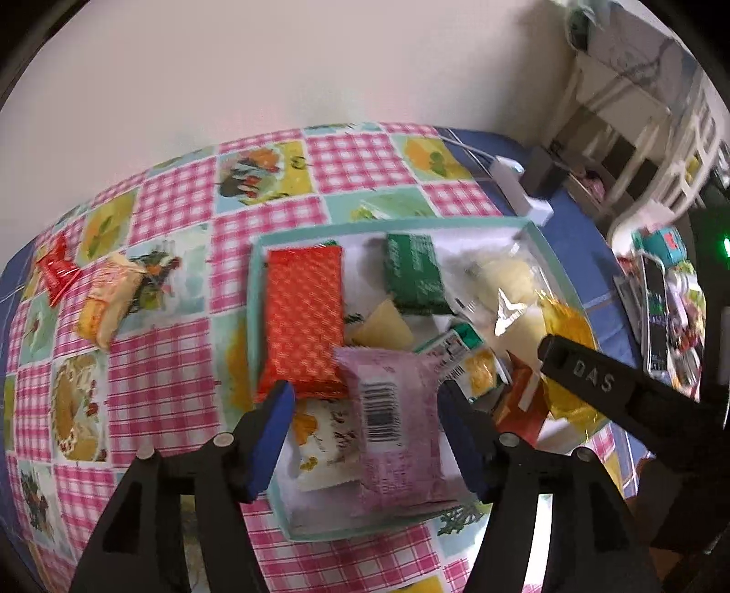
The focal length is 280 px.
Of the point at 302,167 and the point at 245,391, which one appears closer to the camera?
the point at 245,391

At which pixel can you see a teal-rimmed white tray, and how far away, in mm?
(257, 292), 204 mm

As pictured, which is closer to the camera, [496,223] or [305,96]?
[496,223]

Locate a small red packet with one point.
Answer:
(57,269)

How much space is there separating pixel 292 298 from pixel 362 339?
0.186 feet

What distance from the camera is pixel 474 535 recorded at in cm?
14.9

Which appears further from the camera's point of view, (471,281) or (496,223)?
(496,223)

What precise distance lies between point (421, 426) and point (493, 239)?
230 mm

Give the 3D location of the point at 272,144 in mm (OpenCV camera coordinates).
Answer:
(-126, -233, 324)

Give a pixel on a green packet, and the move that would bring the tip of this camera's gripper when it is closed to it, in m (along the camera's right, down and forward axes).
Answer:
[415, 274], offset (0.041, -0.065, 0.087)

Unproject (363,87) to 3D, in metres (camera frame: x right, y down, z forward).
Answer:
(0.000, -0.344, 0.327)

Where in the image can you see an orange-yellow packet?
[107,304]

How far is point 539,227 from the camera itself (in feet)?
1.03

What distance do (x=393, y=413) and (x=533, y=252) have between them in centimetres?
25.0

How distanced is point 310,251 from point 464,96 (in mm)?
435

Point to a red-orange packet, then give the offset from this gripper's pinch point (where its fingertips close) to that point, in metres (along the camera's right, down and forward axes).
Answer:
[306,319], offset (-0.038, -0.030, 0.054)

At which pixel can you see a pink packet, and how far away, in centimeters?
(393,429), 13.9 centimeters

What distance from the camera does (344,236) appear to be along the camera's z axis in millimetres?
245

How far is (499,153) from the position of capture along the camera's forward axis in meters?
0.41

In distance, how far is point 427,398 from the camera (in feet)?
0.48

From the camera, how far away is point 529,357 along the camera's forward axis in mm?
215

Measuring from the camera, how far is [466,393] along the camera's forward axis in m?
0.17

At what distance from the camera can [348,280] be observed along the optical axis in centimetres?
24.0
